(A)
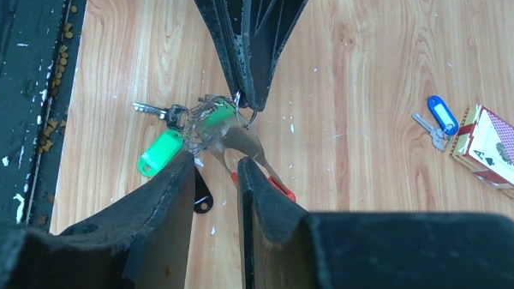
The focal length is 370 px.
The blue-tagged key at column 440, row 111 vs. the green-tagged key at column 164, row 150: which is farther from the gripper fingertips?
The blue-tagged key
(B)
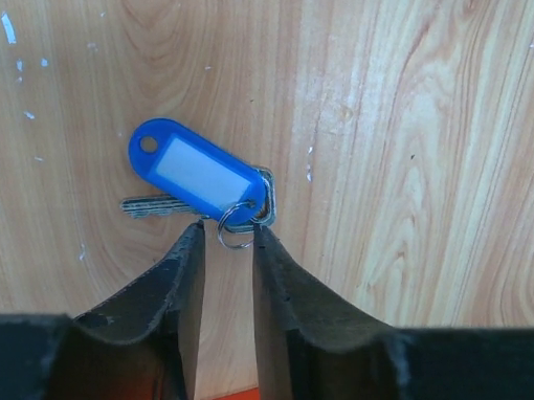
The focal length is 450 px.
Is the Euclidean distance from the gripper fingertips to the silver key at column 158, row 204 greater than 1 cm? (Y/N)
Y
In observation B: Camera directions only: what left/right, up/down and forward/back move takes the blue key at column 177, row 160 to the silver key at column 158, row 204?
0.8 cm to the left, 1.5 cm down, 1.5 cm forward
